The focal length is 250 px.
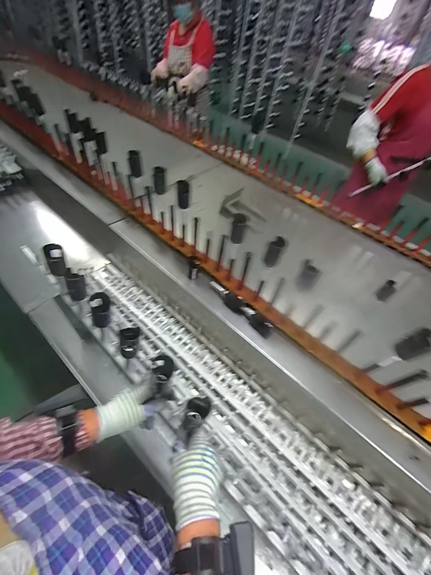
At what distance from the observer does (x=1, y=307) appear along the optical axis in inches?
62.73

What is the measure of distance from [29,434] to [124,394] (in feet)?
0.465

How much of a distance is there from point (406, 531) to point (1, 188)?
182.7 cm

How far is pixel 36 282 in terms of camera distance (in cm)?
101.9

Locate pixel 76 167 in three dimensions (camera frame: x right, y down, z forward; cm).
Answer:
(-60.0, -51.6, 106.0)

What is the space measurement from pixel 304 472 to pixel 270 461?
8.3cm

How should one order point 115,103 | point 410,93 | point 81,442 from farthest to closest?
point 115,103
point 410,93
point 81,442

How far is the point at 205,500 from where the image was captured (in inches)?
13.92

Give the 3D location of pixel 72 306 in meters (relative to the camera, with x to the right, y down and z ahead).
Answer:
(-0.357, 0.047, 0.613)

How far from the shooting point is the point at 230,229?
2.097 feet

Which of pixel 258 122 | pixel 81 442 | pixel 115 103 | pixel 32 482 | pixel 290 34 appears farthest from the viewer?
pixel 258 122

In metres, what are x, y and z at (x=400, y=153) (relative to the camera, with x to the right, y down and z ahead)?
(0.952, -0.690, 1.268)

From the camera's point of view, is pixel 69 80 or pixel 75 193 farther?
pixel 69 80

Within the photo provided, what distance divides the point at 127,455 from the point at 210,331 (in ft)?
1.816

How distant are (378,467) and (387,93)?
5.061ft

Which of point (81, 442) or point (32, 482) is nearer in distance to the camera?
point (32, 482)

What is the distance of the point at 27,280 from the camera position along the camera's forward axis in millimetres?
1023

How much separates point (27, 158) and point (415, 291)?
1728 millimetres

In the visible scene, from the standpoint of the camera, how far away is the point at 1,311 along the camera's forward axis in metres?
1.595

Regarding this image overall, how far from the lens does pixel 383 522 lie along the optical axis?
563 mm

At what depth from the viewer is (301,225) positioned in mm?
1154

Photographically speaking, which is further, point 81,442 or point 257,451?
point 257,451

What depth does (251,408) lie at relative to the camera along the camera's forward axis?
694mm
